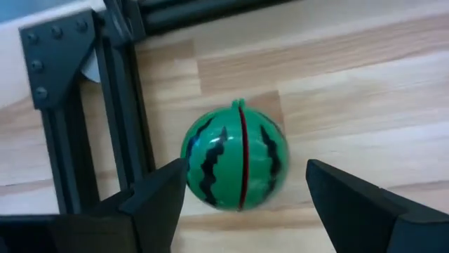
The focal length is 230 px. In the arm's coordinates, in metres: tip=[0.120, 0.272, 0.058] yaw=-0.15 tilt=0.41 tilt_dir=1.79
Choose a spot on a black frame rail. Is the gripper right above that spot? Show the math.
Black frame rail: pixel (123, 126)
Where the gripper would land: (247, 168)
Offset right in the picture: about -0.091 m
Offset up in the picture: about 0.023 m
Picture right, in the arm's axes = (cos(yaw), sin(yaw)) = (cos(-0.15), sin(-0.15)) = (0.989, -0.149)
Picture up, in the arm's axes = (-sin(yaw), cos(yaw)) = (0.149, 0.989)
Move = offset right * picture right + offset up * picture up = -0.091 * (0.989, -0.149) + 0.023 * (0.149, 0.989) = (-0.087, 0.036) m
Target = tip + move = (0.120, 0.272) + (-0.087, 0.036) = (0.033, 0.308) m
Length of the move = sqrt((-0.087)^2 + 0.036^2) = 0.094 m
Lined up (within 0.02 m)? 0.094 >= 0.02, so no
